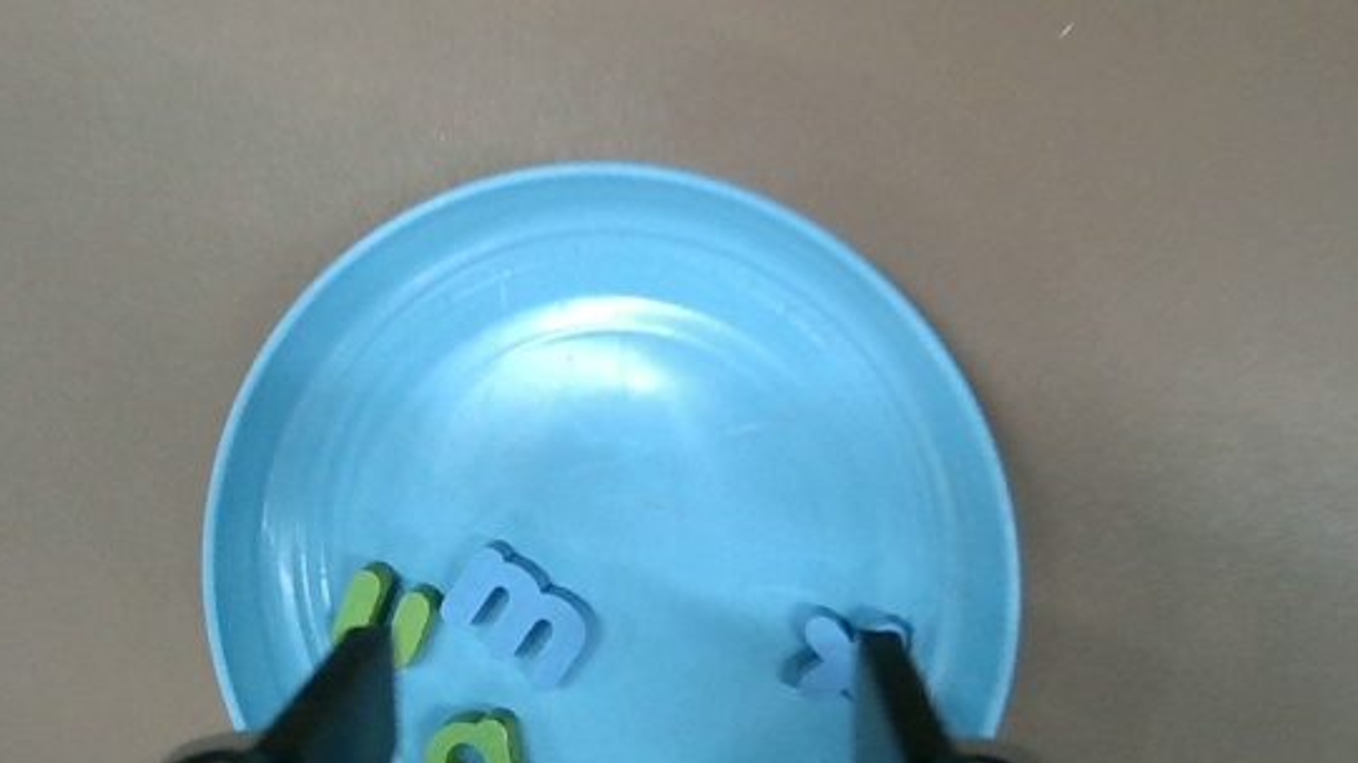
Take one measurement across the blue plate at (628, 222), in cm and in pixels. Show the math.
Actual size: about 19.7 cm
Opposite edges: (204, 543), (1015, 543)
Size in pixels = 1015 - 204 = 811 px
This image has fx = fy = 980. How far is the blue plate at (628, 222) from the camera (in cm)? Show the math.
Depth = focal length * actual size / size in pixels = 980 * 19.7 / 811 = 23.8 cm
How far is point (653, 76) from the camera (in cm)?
25.6
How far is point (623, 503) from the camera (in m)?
0.252
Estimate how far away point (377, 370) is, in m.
0.253
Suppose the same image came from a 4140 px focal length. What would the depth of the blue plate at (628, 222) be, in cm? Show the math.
Depth = focal length * actual size / size in pixels = 4140 * 19.7 / 811 = 100.6 cm
